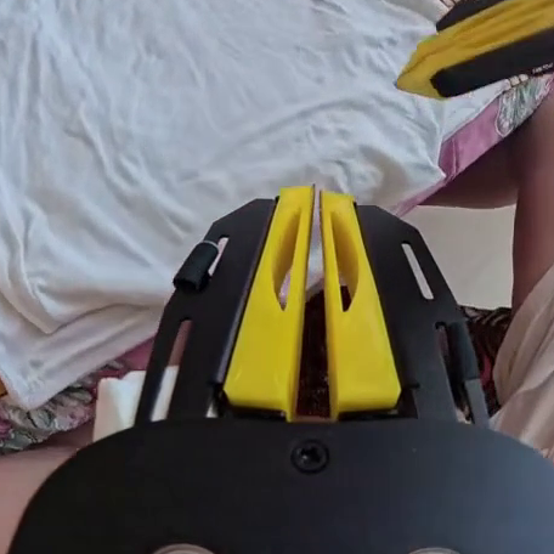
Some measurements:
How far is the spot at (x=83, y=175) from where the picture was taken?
About 0.211m.
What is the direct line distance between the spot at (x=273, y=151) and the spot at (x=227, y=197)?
About 0.049m.
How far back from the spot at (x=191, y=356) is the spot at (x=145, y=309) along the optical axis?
About 0.152m.
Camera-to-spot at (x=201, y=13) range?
About 0.227m.
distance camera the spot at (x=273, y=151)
About 0.239m.
